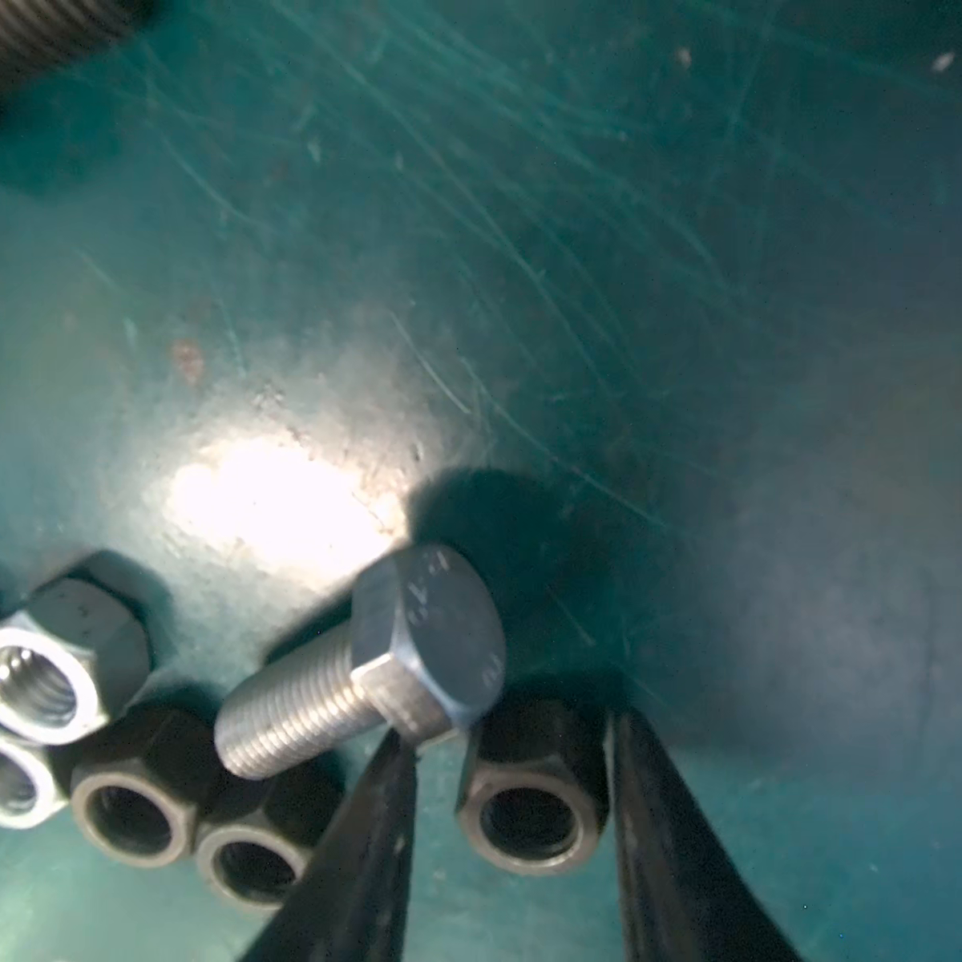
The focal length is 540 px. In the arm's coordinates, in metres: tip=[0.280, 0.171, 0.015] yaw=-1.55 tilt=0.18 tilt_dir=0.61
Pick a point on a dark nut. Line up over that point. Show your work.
Dark nut: at (532, 806)
Spot straight below the gripper: (517, 778)
Error right in the image ≈ 0.003 m
Error up in the image ≈ 0.000 m
Image right, in the arm's axes = (cos(yaw), sin(yaw)) = (cos(-1.55), sin(-1.55)) = (0.021, -1.000)
Image up, in the arm's axes = (-sin(yaw), cos(yaw)) = (1.000, 0.021)
Move = error right × image right + error up × image up = 0.003 × (0.021, -1.000) + 0.000 × (1.000, 0.021) = (0.000, -0.003) m
Target = tip + move = (0.280, 0.171) + (0.000, -0.003) = (0.280, 0.168) m
Length of the move = √(0.000² + (-0.003)²) = 0.003 m
Lined up already (within 0.02 m)? 0.003 < 0.02, so yes
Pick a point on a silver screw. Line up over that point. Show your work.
Silver screw: at (405, 666)
Spot straight below the gripper: (517, 778)
Error right in the image ≈ -0.014 m
Error up in the image ≈ 0.033 m
Image right, in the arm's axes = (cos(yaw), sin(yaw)) = (cos(-1.55), sin(-1.55)) = (0.021, -1.000)
Image up, in the arm's axes = (-sin(yaw), cos(yaw)) = (1.000, 0.021)
Move = error right × image right + error up × image up = -0.014 × (0.021, -1.000) + 0.033 × (1.000, 0.021) = (0.033, 0.015) m
Target = tip + move = (0.280, 0.171) + (0.033, 0.015) = (0.313, 0.186) m
Length of the move = √(0.033² + 0.015²) = 0.036 m
Lined up already (within 0.02 m)? 0.036 ≥ 0.02, so no
